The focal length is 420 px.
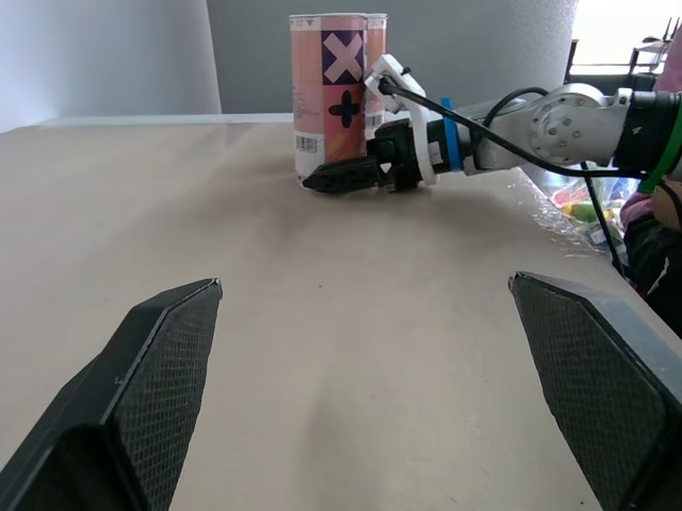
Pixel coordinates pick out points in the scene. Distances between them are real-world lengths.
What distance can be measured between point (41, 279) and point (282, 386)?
213mm

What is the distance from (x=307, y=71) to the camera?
14.74 inches

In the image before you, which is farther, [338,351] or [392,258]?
[392,258]

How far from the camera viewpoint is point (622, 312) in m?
0.071

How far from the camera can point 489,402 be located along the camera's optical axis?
0.184 metres

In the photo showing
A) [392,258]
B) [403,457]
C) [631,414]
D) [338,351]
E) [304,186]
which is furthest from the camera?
[304,186]

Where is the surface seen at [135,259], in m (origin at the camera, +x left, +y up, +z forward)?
(0.155, -0.003, 0.311)

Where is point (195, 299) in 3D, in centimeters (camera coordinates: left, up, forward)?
(3.1, -0.9, 8.8)

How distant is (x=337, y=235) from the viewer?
0.338 m

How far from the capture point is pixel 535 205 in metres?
0.381

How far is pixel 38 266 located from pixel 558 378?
1.162 ft

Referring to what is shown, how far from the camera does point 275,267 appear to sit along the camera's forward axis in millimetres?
296

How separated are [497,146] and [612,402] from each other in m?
0.324

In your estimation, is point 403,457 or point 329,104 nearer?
point 403,457

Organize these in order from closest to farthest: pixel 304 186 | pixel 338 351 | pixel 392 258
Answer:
pixel 338 351 → pixel 392 258 → pixel 304 186

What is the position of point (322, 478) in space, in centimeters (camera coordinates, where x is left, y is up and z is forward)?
(0.8, -8.4, 15.6)

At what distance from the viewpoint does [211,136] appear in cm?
69.1

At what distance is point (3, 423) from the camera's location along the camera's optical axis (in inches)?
7.36

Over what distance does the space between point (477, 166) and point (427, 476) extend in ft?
0.950

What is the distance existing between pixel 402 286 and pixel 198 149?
453 mm

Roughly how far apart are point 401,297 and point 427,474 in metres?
0.118

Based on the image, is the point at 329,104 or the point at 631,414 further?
the point at 329,104

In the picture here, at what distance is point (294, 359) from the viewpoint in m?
0.216
